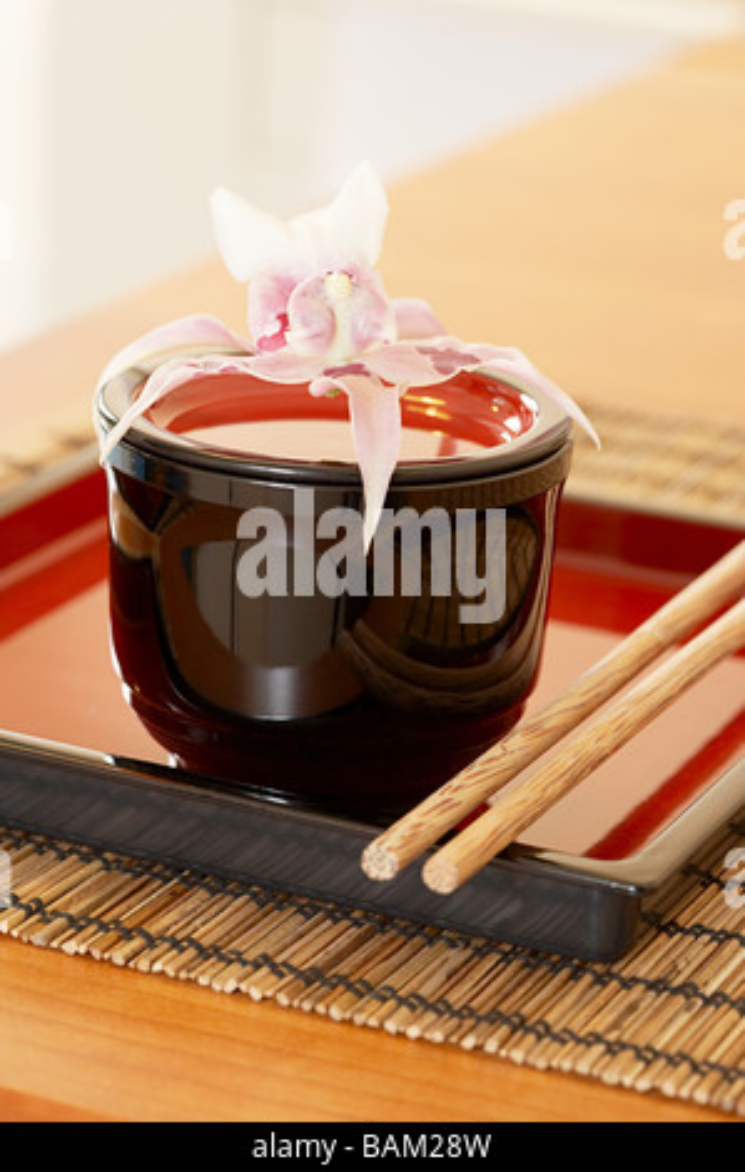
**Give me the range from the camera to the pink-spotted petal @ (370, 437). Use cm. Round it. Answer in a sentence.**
The distance from the camera to the pink-spotted petal @ (370, 437) is 60 centimeters.

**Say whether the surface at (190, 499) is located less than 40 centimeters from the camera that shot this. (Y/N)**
N.

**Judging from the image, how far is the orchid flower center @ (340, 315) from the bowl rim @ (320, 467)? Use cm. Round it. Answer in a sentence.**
The direct distance between the orchid flower center @ (340, 315) and the bowl rim @ (320, 467) works out to 4 centimeters.

